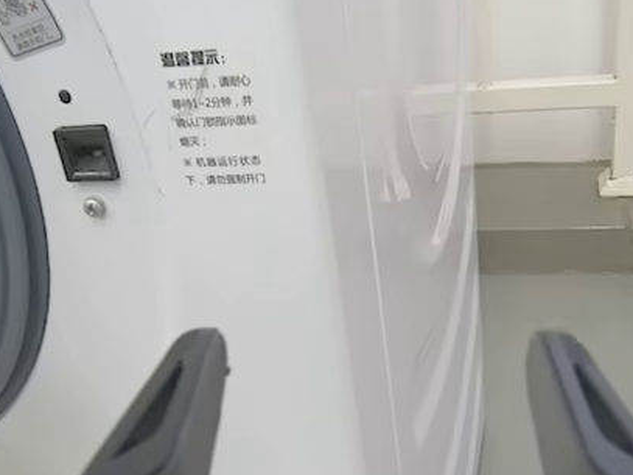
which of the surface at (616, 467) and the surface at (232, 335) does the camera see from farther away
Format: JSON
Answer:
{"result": "surface at (232, 335)"}
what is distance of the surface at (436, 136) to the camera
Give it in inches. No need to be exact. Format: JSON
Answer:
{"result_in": 16}
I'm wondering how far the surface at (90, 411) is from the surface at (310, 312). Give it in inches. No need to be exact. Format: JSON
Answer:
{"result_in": 6}
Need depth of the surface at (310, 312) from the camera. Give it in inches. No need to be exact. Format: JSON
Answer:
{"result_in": 11}
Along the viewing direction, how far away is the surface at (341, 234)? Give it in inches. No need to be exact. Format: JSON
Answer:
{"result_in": 10}
